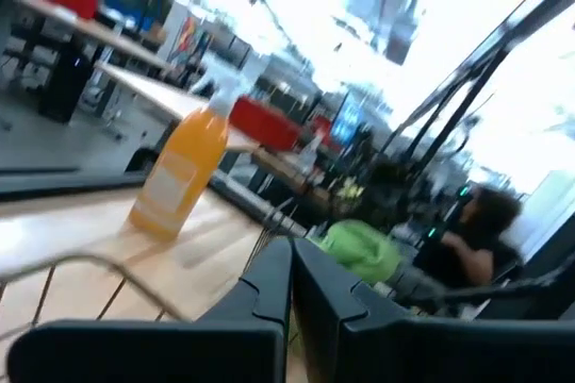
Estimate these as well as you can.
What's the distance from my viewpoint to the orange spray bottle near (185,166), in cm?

47.1

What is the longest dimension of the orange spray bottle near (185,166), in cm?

24.3

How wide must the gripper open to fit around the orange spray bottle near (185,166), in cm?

7.6

